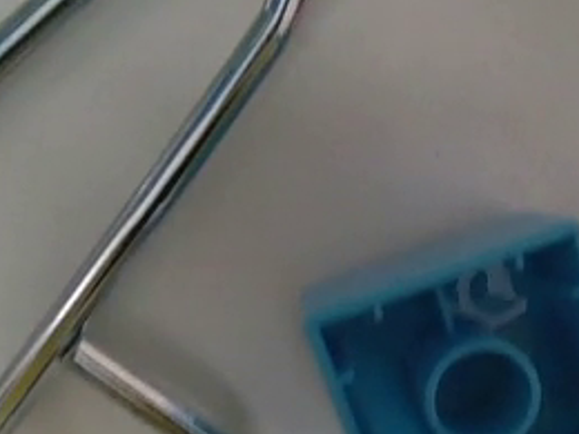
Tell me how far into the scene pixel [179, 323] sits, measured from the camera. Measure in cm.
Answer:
11.4 cm
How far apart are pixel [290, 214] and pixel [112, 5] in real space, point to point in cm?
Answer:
3.3 cm
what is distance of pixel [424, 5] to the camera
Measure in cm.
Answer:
11.3 cm
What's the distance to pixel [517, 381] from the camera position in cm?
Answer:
9.4 cm
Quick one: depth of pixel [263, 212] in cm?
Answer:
11.4 cm
